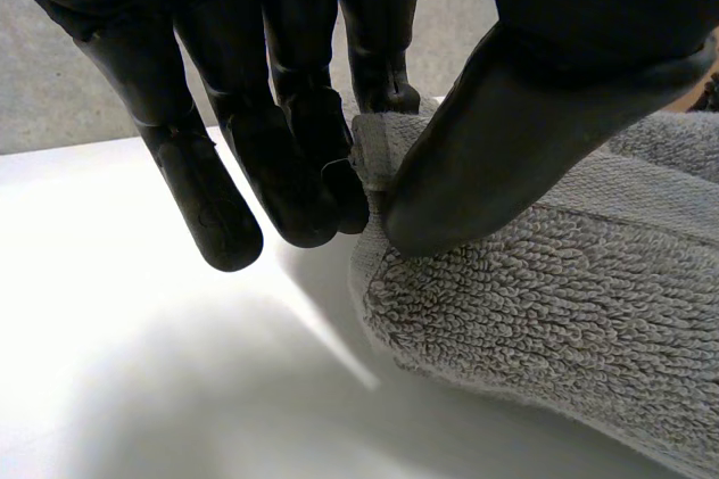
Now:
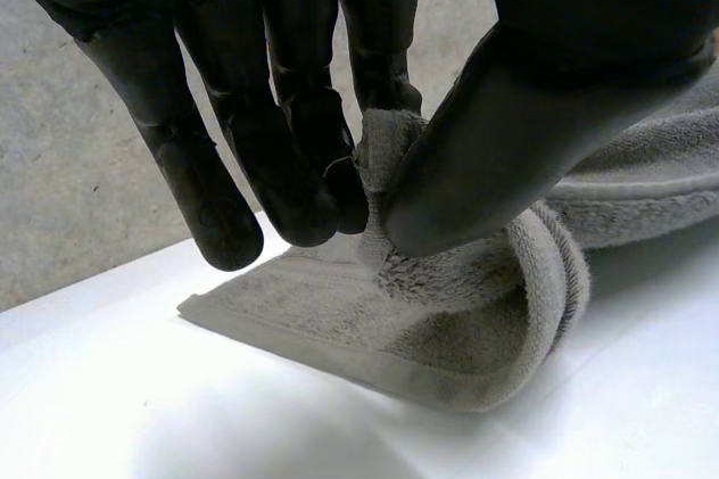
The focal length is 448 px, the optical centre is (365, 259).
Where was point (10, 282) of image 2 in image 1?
out of view
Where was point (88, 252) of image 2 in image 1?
out of view
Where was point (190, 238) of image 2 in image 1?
[37, 151]
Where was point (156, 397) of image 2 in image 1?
out of view
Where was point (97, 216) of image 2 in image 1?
out of view
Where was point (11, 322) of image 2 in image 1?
out of view
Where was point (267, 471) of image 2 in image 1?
out of view
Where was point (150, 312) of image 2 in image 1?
out of view
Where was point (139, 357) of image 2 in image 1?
out of view
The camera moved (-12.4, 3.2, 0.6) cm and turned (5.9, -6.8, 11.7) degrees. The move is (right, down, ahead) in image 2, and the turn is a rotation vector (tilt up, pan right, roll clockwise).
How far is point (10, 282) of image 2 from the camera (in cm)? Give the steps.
Match in image 1: out of view, so can't triangulate
Depth by eye ≈ 52.0 cm
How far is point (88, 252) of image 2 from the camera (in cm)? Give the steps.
Match in image 1: out of view, so can't triangulate
Depth by eye ≈ 55.7 cm
